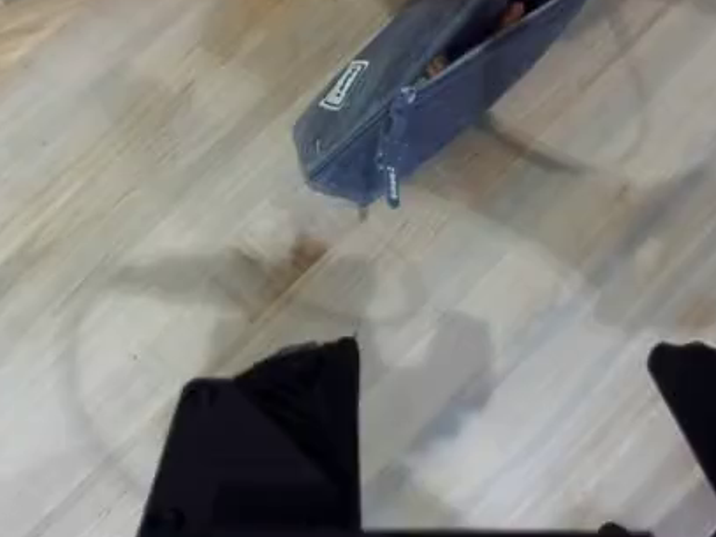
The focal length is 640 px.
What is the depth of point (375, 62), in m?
0.39
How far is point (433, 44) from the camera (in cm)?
36.7
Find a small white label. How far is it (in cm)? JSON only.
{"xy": [333, 101], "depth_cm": 40.7}
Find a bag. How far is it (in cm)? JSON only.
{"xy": [394, 106], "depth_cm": 36.0}
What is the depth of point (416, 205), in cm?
45.9
